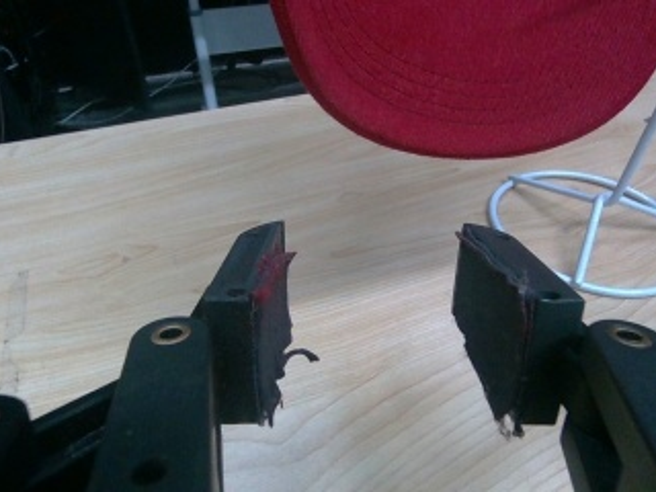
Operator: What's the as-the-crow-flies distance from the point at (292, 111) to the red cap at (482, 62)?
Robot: Just about 31.5 centimetres.
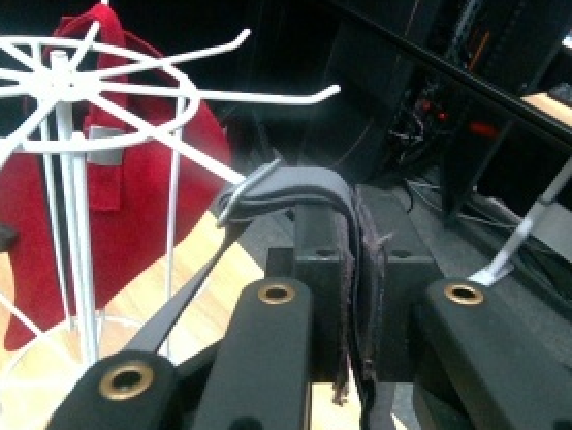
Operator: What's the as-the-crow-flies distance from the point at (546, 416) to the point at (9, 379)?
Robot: Just about 54.3 centimetres.
